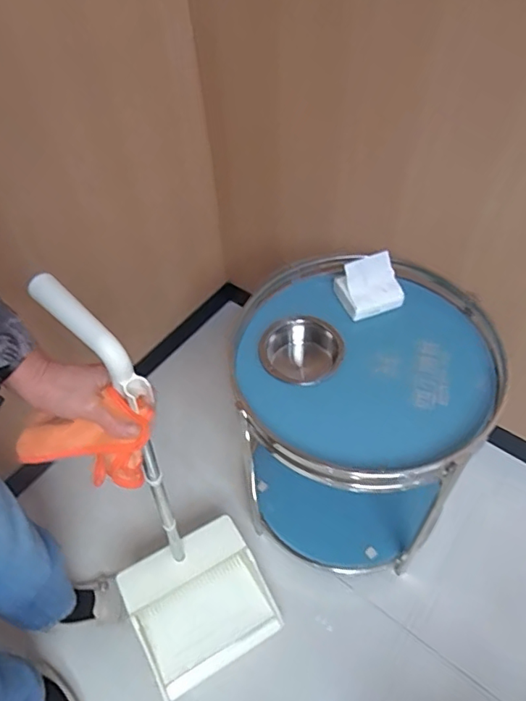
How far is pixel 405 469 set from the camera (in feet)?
2.448

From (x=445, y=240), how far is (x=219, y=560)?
781 mm

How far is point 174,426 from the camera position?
143.2 centimetres

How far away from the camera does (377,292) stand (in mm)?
949

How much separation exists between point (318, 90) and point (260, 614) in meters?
1.078

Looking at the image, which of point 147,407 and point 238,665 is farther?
point 238,665

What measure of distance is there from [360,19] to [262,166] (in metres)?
0.425

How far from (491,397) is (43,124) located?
0.880m

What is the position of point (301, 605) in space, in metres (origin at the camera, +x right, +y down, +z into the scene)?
(0.085, 0.570, 1.186)

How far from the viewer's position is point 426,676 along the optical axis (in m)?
1.082

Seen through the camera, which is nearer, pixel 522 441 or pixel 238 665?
pixel 238 665

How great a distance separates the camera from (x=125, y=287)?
1304 millimetres

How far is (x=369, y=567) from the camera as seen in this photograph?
1127 mm

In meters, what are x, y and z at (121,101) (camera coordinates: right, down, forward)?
(-0.270, -0.474, 1.012)

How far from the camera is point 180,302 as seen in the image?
1.495 metres

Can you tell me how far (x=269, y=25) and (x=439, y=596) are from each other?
1.249 meters

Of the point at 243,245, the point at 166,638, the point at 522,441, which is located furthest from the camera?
the point at 243,245

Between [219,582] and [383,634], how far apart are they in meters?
0.367

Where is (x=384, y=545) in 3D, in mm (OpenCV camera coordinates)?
(262, 422, 1149)

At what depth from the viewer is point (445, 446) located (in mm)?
786

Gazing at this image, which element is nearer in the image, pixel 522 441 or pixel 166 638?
pixel 166 638

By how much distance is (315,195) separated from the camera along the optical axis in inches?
51.57

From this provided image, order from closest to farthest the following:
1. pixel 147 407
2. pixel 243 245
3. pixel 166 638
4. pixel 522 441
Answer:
1. pixel 147 407
2. pixel 166 638
3. pixel 522 441
4. pixel 243 245
